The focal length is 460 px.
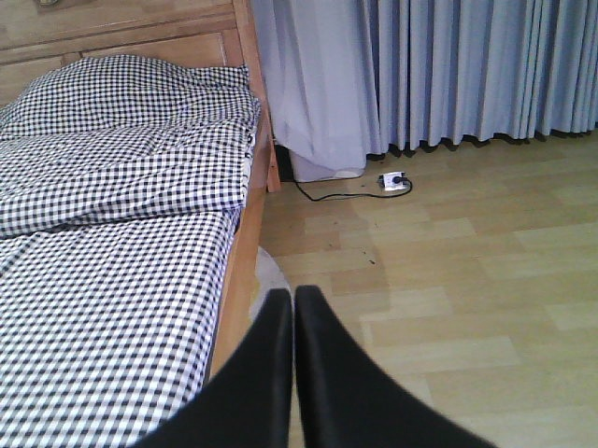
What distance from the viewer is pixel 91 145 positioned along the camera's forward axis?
1328 millimetres

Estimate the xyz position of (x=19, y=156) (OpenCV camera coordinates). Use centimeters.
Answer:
(-77.4, -13.7, 134.3)

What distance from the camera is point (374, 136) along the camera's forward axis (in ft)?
7.310

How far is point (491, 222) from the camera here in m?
1.732

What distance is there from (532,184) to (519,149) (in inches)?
13.28

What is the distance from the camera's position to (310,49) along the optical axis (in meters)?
1.926

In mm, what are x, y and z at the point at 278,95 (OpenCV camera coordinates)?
(-42, -473, 2024)

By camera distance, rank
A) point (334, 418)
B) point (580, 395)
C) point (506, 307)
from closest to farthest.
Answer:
point (334, 418) → point (580, 395) → point (506, 307)

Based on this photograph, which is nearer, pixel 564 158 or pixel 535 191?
pixel 535 191

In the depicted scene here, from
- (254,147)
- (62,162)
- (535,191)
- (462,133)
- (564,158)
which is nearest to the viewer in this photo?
(62,162)

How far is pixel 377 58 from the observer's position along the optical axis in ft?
6.781

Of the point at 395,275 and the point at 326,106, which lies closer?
the point at 395,275

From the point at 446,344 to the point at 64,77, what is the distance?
62.68 inches

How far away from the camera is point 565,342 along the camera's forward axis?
4.025 ft

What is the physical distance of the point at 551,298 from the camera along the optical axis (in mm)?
1365

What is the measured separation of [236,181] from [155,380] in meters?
0.548

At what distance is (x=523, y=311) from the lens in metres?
1.340

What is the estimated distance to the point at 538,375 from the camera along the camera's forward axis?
1.154 m

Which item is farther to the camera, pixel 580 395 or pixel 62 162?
pixel 62 162

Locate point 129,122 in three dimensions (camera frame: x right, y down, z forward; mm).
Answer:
(-567, -289, 1656)

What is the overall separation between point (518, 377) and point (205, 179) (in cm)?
91.1

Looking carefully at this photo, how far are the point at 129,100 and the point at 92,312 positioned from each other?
104.4cm

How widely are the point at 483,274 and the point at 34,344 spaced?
1.266 meters
